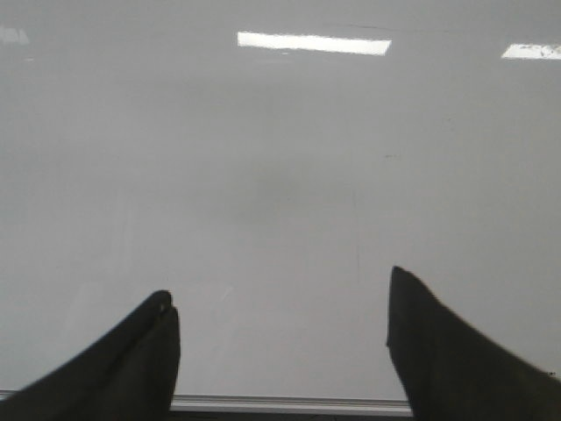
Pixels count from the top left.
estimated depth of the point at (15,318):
40cm
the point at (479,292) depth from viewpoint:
39cm
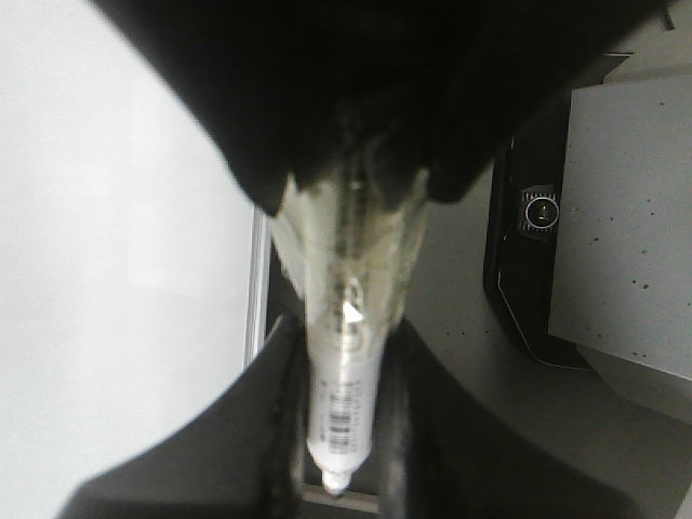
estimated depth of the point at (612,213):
66cm
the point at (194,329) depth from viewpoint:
37cm
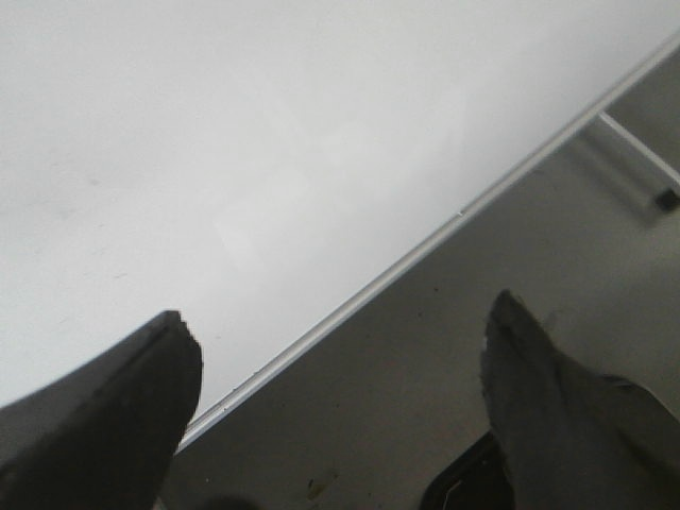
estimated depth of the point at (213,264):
39cm
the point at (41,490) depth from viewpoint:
7cm
